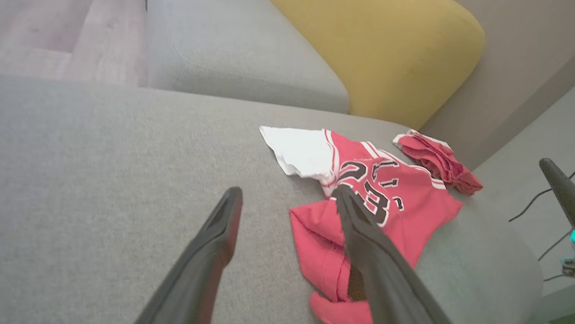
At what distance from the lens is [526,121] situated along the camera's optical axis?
836mm

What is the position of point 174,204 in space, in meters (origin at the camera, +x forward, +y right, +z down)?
(0.230, -0.109, 0.041)

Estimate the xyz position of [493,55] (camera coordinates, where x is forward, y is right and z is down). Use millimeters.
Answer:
(752, 653, -339)

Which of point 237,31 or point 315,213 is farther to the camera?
point 237,31

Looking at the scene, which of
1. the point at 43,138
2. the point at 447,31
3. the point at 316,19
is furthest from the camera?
the point at 316,19

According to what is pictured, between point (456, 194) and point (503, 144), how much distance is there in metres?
0.671

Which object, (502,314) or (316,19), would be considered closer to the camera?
(502,314)

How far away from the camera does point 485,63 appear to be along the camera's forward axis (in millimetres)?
771

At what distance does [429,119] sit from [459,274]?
0.736 metres

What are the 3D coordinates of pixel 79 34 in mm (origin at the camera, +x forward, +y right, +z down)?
(1012, -891, -544)

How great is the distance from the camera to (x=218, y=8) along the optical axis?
2.532 ft

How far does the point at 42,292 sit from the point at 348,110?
82.6 cm

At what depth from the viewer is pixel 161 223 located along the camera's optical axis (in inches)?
8.37

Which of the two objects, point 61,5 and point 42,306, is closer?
point 42,306

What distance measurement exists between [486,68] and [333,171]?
795 mm

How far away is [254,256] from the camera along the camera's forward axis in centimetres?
22.5

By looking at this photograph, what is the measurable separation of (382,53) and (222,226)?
2.736 ft

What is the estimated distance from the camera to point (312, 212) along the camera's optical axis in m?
0.249

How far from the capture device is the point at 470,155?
845mm

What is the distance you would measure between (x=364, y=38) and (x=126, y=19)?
124.1cm

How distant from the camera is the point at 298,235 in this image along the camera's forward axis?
25.0cm

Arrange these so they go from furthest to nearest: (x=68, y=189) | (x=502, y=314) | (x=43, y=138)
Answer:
1. (x=502, y=314)
2. (x=43, y=138)
3. (x=68, y=189)

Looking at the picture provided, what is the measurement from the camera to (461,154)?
85.1 cm
